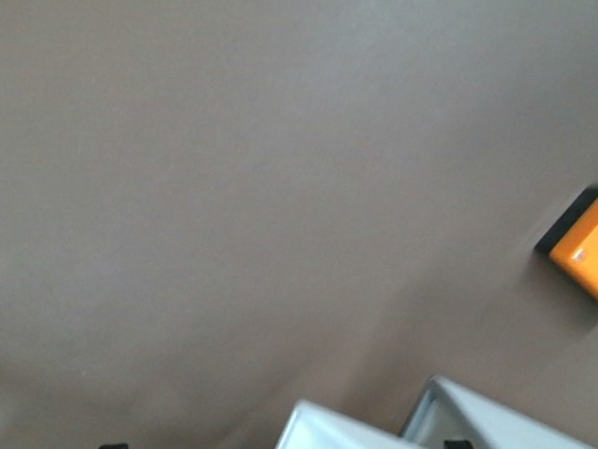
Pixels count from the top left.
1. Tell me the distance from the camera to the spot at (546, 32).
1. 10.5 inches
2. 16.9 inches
2. 16.9 inches
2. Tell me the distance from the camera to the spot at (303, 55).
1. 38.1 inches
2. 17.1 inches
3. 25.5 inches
2. 17.1 inches
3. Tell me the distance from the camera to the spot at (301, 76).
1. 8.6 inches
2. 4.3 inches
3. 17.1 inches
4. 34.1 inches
3. 17.1 inches
